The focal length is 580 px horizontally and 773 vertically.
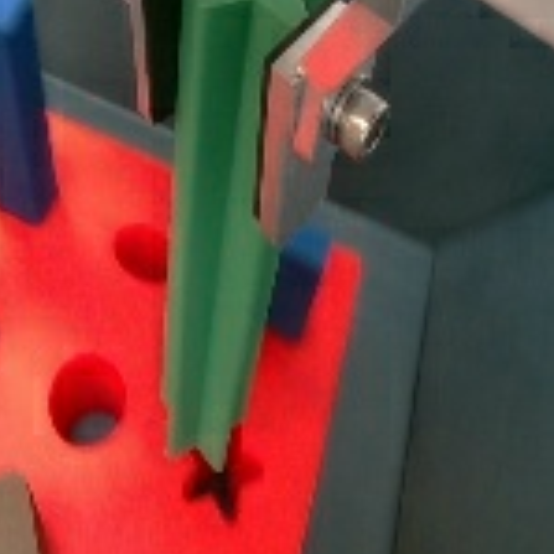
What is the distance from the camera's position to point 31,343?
27.0 centimetres

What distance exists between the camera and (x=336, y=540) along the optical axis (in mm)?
312

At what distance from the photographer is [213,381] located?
0.201 meters

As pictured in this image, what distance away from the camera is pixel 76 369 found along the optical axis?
0.277m

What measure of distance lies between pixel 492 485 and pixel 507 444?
0.69 inches

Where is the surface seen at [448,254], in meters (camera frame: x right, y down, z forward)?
(0.110, -0.011, 0.395)

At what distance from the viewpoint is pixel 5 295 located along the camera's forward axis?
10.96 inches

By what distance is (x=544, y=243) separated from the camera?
34.8 cm

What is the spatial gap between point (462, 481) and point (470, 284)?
9.9cm

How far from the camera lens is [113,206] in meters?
0.314

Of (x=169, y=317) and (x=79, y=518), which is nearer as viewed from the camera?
(x=169, y=317)

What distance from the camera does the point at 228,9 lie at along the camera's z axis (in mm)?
121

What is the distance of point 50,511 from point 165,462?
0.052 meters

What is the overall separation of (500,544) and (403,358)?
0.105m

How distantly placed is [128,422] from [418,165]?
0.222 m

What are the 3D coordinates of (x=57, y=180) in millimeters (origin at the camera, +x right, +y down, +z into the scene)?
(-124, -41, 314)

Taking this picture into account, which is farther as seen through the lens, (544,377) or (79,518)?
(544,377)

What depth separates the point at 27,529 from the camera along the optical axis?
0.621 feet

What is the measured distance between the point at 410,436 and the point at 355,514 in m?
0.049

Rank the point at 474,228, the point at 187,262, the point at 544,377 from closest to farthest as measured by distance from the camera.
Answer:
the point at 187,262
the point at 544,377
the point at 474,228

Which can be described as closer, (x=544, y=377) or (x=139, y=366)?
(x=139, y=366)

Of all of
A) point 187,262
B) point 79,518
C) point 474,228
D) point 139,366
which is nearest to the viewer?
point 187,262

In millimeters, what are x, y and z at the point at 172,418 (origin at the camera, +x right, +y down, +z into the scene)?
(-39, 39, 213)
